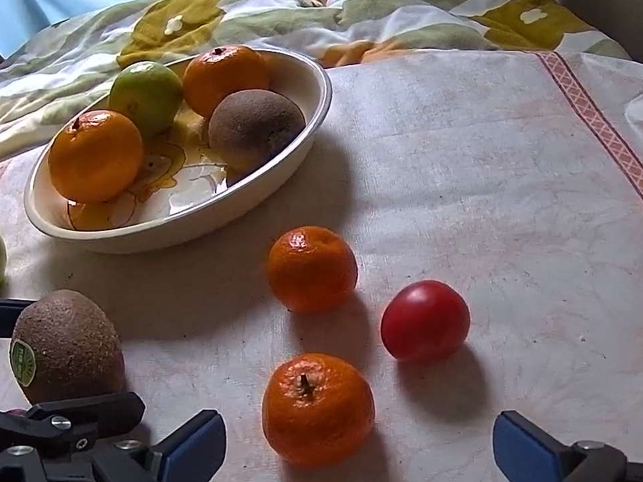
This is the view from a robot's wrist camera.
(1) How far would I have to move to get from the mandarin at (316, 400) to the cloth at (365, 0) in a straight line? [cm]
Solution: 84.3
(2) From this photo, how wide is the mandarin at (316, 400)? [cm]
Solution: 3.7
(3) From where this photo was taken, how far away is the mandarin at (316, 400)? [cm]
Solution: 15.7
